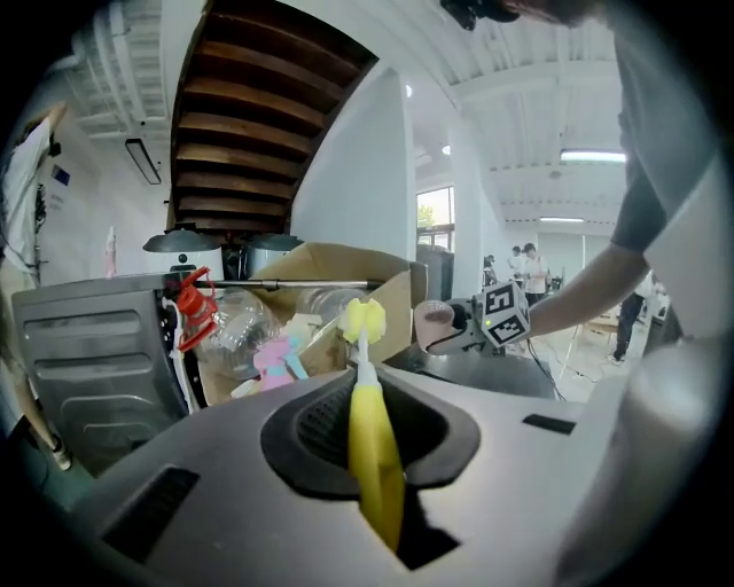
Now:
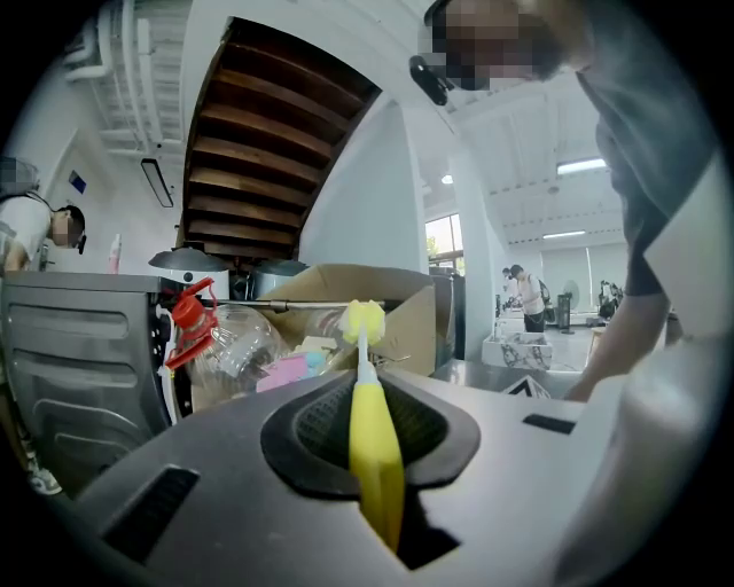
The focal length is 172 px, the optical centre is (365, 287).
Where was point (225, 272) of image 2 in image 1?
[218, 250]
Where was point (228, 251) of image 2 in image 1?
[220, 225]
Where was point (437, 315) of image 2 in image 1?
[415, 296]
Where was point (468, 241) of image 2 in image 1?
[460, 216]
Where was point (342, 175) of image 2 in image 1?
[334, 145]
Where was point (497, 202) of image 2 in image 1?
[497, 178]
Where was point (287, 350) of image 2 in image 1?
[279, 325]
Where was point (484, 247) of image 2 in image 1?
[477, 223]
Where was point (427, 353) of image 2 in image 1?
[404, 327]
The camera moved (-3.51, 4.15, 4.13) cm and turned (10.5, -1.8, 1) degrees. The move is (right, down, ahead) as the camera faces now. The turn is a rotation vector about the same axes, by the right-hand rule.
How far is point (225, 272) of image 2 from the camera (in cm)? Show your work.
In image 1: (218, 250)
Lens distortion: too large to triangulate
Estimated depth: about 90.4 cm
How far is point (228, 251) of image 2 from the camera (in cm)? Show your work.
In image 1: (220, 225)
Lens distortion: too large to triangulate
Estimated depth: about 160.9 cm
